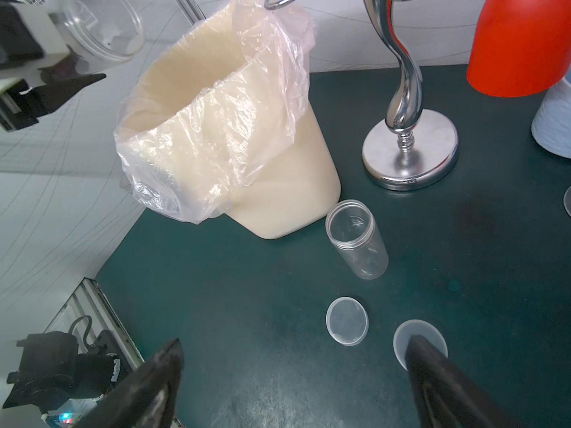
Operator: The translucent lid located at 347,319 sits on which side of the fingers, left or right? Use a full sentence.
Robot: Measured against the claw, the translucent lid located at 347,319 lies right.
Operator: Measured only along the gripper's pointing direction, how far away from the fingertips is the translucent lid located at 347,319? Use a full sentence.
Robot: The along-axis distance from the fingertips to the translucent lid located at 347,319 works out to 17.3 cm.
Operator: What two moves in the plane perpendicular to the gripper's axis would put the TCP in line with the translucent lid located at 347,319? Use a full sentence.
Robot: In gripper coordinates, pointing the fingers straight at the translucent lid located at 347,319 calls for a shift of 7.3 cm to the right and 17.9 cm down.
